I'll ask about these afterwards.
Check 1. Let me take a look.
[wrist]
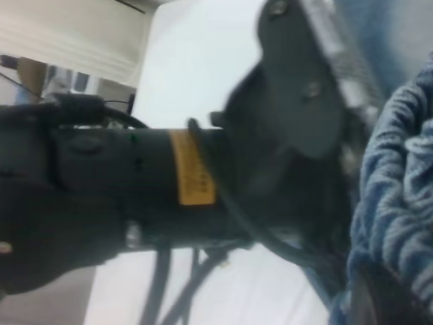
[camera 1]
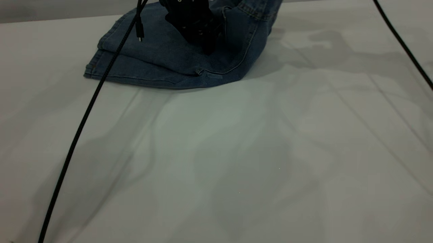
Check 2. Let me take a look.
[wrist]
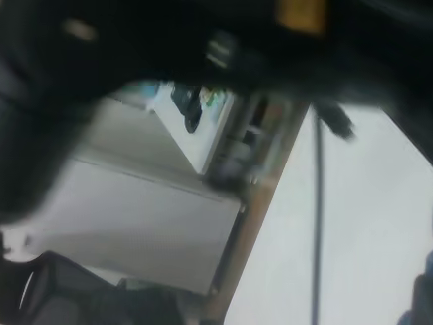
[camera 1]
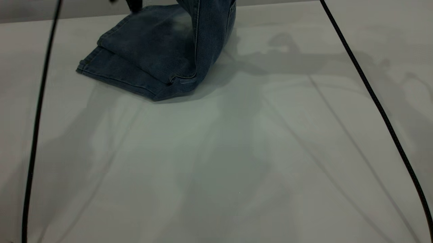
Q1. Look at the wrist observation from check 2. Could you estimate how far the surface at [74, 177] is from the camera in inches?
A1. 119.4 inches

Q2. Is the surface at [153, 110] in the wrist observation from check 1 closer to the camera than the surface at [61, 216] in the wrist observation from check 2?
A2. yes

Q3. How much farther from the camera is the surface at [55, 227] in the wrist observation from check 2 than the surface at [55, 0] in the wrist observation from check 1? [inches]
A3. 85.3 inches

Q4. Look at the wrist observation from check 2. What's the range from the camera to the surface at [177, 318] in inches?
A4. 113.2 inches

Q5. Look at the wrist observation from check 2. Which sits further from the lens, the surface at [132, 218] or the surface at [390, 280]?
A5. the surface at [132, 218]

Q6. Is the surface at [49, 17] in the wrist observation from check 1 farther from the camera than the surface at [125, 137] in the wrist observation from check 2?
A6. no

